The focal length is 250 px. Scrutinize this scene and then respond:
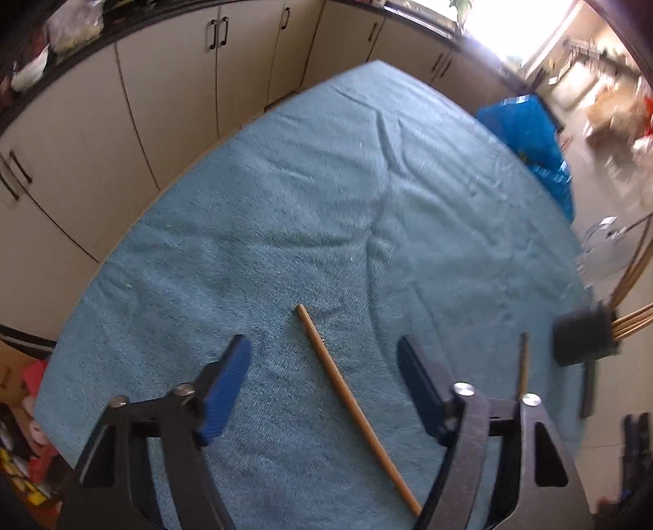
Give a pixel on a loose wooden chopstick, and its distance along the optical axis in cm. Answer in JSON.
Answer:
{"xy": [355, 408], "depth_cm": 14.0}

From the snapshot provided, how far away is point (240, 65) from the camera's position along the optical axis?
750mm

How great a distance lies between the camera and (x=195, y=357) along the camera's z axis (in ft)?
0.420

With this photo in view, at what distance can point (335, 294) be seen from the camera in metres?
0.167

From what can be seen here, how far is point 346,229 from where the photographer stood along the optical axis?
0.187 metres

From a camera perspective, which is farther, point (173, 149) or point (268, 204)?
point (173, 149)

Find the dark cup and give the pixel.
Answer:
(584,338)

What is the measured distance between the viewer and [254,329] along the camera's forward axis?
144 millimetres

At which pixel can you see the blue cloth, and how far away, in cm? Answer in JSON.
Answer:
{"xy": [327, 204], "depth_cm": 19.0}

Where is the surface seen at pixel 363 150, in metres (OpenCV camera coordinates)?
(0.039, -0.121, 0.227)

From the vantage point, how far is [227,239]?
0.519 feet

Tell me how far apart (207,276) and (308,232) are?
0.076 metres

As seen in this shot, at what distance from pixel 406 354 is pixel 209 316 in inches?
4.42

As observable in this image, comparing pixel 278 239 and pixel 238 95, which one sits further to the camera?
pixel 238 95

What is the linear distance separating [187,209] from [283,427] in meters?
0.158

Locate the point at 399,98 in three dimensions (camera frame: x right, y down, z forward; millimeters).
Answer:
(114, -264, 302)

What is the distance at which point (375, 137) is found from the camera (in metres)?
0.242

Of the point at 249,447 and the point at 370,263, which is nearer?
the point at 249,447

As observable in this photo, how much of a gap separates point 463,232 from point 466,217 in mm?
25

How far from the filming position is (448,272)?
7.92 inches
